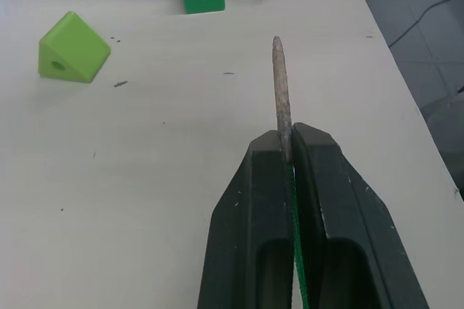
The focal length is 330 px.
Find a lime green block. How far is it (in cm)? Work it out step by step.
Location: (72, 52)
Endpoints: (50, 77), (94, 31)
Apparent size = √((94 − 50)² + (77 − 31)²) = 64 px
True size ≈ 3.6 cm
Depth = focal length × true size / apparent size = 330 × 3.6 / 64 = 18.6 cm
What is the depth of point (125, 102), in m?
0.179
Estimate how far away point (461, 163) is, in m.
0.309
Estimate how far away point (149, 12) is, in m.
0.232
